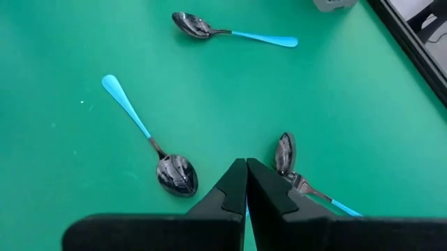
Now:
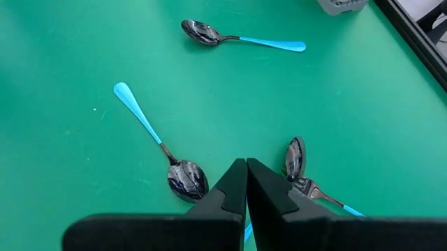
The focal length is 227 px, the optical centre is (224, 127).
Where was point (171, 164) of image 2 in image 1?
[160, 158]
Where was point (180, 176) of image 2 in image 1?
[169, 170]
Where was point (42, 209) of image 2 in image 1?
[26, 203]
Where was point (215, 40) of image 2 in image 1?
[207, 33]
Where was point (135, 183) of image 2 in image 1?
[123, 177]
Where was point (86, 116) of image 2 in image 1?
[73, 108]
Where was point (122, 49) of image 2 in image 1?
[111, 41]
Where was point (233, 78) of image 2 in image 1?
[224, 72]
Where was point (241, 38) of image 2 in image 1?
[233, 32]
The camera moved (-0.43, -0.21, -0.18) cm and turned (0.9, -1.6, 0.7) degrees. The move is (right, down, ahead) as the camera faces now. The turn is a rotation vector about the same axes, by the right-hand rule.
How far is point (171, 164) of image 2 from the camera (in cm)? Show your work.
Same point in image 1: (160, 158)
Lens distortion: small
With the camera's turn undone = (160, 158) rotated by (-0.9, 1.6, -0.7) degrees = (167, 162)
Shift in x = 167 - 171 = -4 px, too small to triangulate
Estimated depth: about 28.0 cm
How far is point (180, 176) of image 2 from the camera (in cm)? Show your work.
Same point in image 1: (169, 170)
Lens distortion: small
With the camera's turn undone = (169, 170) rotated by (-0.9, 1.6, -0.7) degrees = (176, 174)
Shift in x = 176 - 180 = -4 px, too small to triangulate
Estimated depth: about 26.3 cm
